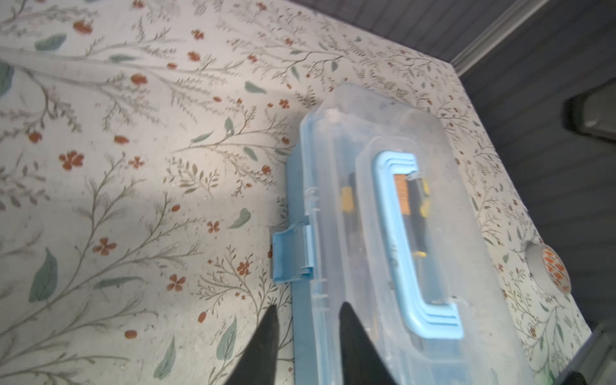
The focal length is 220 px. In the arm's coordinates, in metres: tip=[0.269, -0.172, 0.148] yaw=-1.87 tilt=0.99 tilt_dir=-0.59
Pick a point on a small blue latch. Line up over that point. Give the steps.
Small blue latch: pixel (294, 241)
Spot straight below the gripper: (248, 313)
Offset right in the picture ≈ 0.025 m
Offset up in the picture ≈ 0.055 m
Picture right, in the arm's axes = (cos(yaw), sin(yaw)) = (cos(-1.87), sin(-1.87)) = (-0.295, -0.956)
Picture up, in the arm's axes = (-sin(yaw), cos(yaw)) = (0.956, -0.295)
Move = offset right × picture right + offset up × picture up = 0.025 × (-0.295, -0.956) + 0.055 × (0.956, -0.295) = (0.045, -0.040) m
Goal = tip + move = (0.269, -0.172) + (0.045, -0.040) = (0.314, -0.212) m
Distance to move = √(0.045² + (-0.040)²) = 0.060 m
Already lined up (within 0.02 m)? 0.060 ≥ 0.02, so no
